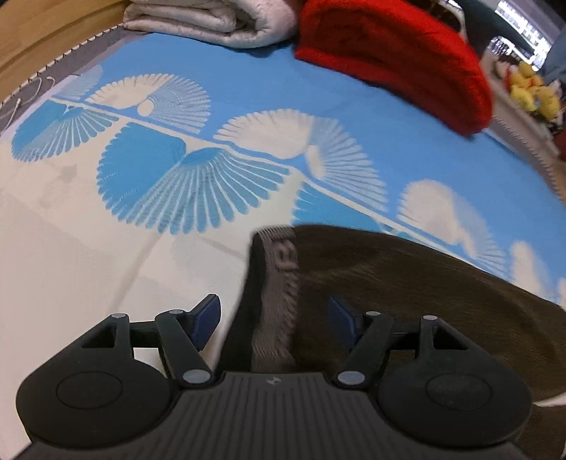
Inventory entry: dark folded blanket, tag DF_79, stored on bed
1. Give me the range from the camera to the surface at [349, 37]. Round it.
19 inches.
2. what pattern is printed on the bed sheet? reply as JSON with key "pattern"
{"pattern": "fan shapes"}
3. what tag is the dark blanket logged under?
Tag DF_79
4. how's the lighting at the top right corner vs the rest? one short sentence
The top right corner has a very bright, washed-out patch, while the rest is more evenly lit.
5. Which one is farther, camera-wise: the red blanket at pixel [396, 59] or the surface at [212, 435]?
The red blanket at pixel [396, 59].
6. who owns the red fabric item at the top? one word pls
Unknown
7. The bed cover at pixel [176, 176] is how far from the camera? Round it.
12 inches.
